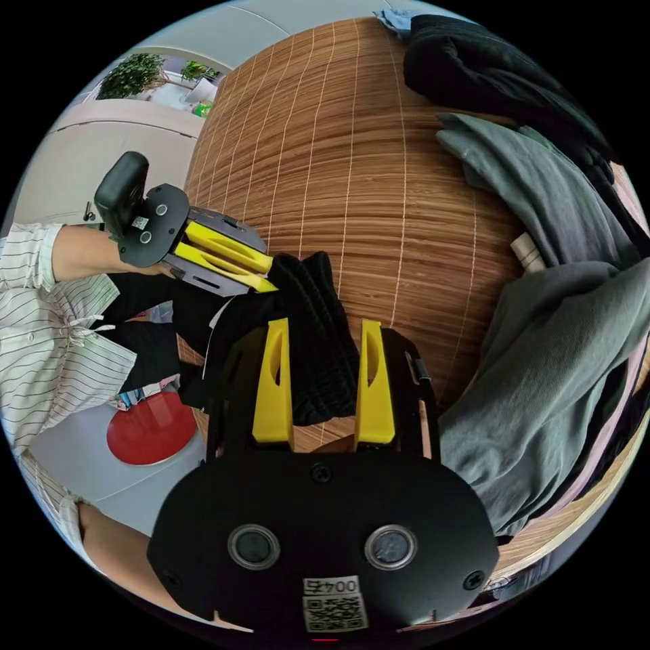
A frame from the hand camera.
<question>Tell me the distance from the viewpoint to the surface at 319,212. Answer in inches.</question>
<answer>~8.3 in.</answer>
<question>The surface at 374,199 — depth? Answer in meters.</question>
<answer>~0.176 m.</answer>
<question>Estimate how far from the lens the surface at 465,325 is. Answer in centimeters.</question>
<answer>~15.7 cm.</answer>
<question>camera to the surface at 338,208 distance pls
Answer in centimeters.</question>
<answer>~19.8 cm.</answer>
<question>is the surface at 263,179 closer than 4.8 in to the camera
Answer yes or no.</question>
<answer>No.</answer>
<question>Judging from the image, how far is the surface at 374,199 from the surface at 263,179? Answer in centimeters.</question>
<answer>~19.8 cm.</answer>
